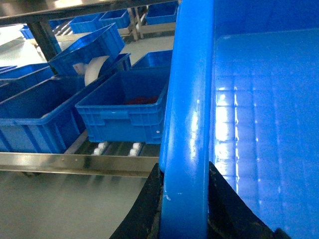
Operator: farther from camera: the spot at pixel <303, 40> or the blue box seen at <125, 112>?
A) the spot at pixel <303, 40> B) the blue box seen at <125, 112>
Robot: B
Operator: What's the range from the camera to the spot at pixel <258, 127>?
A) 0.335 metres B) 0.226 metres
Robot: B
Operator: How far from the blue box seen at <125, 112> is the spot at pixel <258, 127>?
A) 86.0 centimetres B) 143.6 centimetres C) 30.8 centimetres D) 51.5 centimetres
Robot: D
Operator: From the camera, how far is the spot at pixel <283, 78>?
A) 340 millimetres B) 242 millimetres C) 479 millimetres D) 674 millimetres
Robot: B
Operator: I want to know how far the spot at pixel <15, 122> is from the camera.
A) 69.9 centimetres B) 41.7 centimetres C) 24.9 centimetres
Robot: A
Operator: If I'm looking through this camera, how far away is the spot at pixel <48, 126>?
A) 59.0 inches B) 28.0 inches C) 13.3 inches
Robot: B
